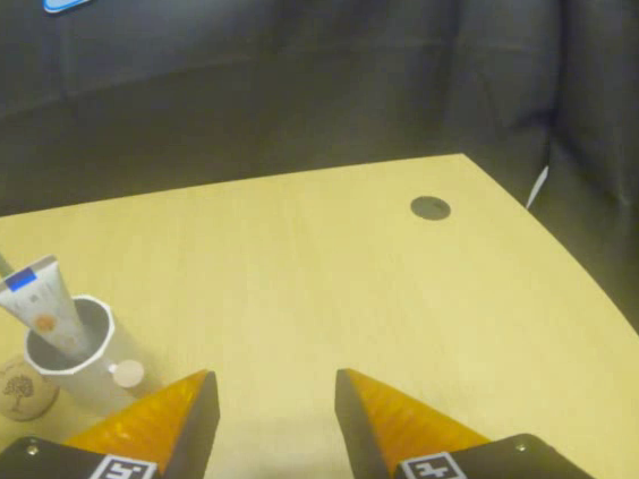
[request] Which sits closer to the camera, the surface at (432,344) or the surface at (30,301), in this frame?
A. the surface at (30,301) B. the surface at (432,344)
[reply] A. the surface at (30,301)
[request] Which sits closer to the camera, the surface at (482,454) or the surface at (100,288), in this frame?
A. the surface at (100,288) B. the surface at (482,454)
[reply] B. the surface at (482,454)
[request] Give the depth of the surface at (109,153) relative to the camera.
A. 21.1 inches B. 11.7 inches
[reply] A. 21.1 inches
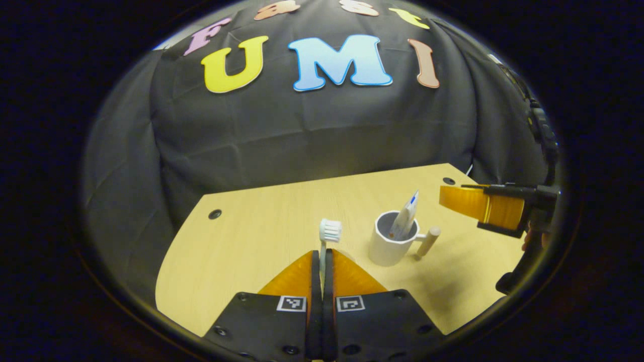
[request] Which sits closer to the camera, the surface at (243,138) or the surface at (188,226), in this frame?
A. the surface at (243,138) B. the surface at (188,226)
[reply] B. the surface at (188,226)
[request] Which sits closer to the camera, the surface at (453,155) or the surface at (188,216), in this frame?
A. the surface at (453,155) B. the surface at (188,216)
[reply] B. the surface at (188,216)
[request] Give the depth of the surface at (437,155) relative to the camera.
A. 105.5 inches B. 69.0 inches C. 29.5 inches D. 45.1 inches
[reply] C. 29.5 inches
